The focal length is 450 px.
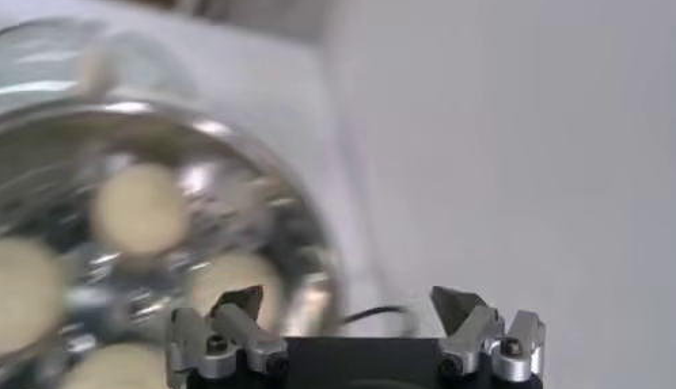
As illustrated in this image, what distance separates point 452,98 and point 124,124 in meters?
0.37

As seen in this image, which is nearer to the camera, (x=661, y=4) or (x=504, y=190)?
(x=661, y=4)

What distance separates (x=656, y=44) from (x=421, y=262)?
0.34m

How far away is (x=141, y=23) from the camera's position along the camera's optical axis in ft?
2.11

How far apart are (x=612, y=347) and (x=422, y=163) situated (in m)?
0.31

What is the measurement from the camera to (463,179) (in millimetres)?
529

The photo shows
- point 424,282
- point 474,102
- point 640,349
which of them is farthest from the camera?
point 424,282

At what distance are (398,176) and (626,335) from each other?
35.4cm

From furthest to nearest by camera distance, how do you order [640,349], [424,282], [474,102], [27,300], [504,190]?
[424,282] → [474,102] → [504,190] → [640,349] → [27,300]

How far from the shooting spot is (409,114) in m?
0.63

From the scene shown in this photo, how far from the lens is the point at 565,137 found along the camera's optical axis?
0.41m

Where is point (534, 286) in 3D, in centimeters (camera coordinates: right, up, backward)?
(18.4, -8.7, -42.5)

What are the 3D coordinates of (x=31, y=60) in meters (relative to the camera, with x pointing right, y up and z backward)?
(-0.382, 0.167, -0.547)

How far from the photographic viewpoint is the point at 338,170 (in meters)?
0.66

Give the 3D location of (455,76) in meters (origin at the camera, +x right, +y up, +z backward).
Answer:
(0.144, 0.145, -0.554)

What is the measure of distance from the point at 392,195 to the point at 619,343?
0.35m

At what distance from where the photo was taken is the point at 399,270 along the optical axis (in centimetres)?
61.2

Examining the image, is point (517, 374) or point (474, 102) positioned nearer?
point (517, 374)

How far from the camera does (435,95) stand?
0.59 m

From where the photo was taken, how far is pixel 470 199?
514 mm

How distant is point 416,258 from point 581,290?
238mm

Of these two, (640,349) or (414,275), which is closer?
(640,349)

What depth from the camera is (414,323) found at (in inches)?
22.80
